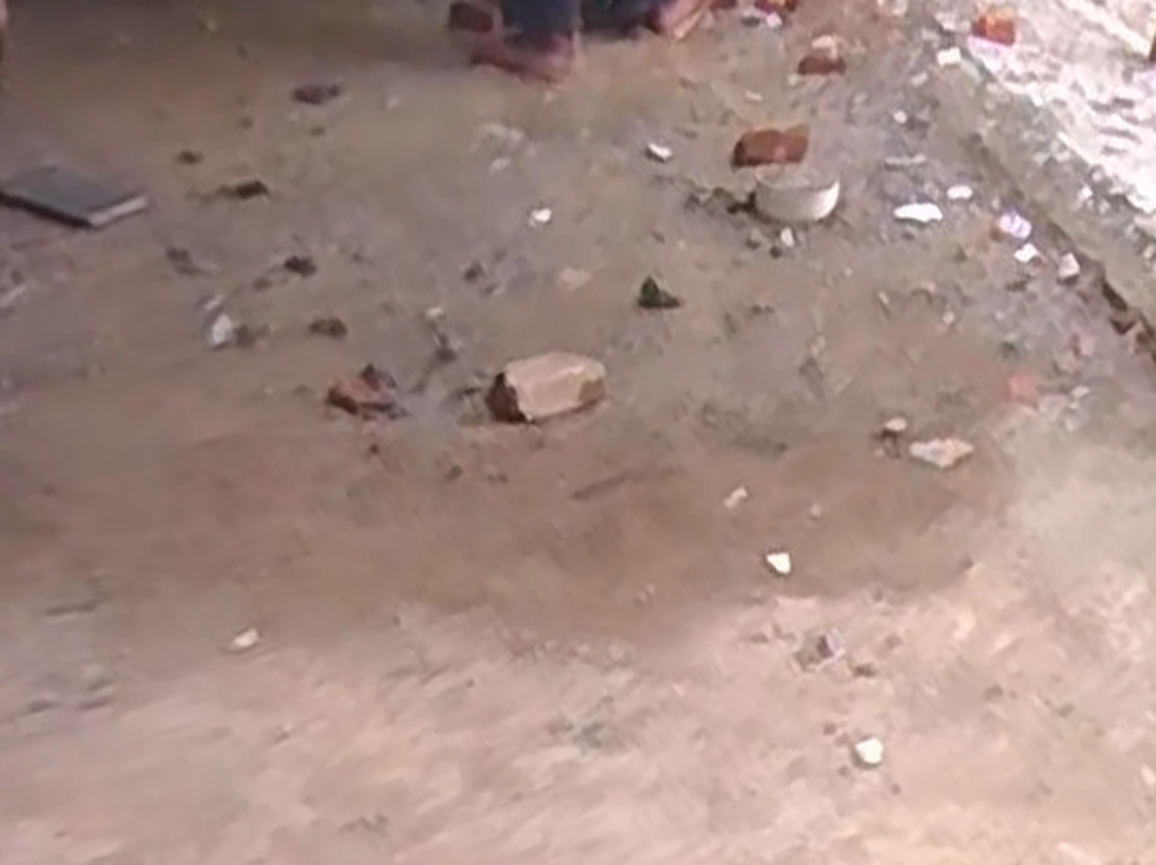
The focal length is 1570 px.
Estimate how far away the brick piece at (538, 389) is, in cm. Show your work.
Endpoints: (487, 402), (605, 372)
Physical span ~ 13.0 cm
Span in the image = sqrt((605 - 487)**2 + (402 - 372)**2) = 122 px
Depth = focal length * physical span / span in the image = 1570 * 13.0 / 122 = 167.3 cm
